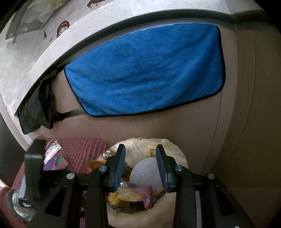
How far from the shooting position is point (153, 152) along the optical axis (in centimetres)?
24.8

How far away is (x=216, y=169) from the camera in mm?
335

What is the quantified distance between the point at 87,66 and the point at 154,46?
0.149 meters

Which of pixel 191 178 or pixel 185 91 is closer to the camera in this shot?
pixel 191 178

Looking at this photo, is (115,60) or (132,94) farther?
(132,94)

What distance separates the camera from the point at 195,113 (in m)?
0.245

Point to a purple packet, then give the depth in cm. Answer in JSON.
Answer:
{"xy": [55, 160], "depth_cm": 26.1}

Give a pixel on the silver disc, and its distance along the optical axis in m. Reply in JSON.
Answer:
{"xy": [146, 171], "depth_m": 0.232}

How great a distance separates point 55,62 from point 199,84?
347 millimetres

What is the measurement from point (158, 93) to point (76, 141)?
1.164ft

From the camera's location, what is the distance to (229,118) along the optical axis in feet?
0.763

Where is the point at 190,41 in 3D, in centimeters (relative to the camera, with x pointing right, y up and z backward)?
(9.0, 13.2, -15.1)

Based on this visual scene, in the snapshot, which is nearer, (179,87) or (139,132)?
(179,87)

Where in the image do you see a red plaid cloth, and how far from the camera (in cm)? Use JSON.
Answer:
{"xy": [82, 151], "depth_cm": 31.5}

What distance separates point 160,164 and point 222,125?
26.9 centimetres

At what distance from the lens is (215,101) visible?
0.709 ft

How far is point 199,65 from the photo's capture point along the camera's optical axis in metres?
0.171

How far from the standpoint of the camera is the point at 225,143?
27.1 centimetres

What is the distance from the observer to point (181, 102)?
222 mm

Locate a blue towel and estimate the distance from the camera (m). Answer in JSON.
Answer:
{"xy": [146, 69], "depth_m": 0.196}

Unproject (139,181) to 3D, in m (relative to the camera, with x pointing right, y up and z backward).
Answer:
(-0.002, -0.160, -0.226)
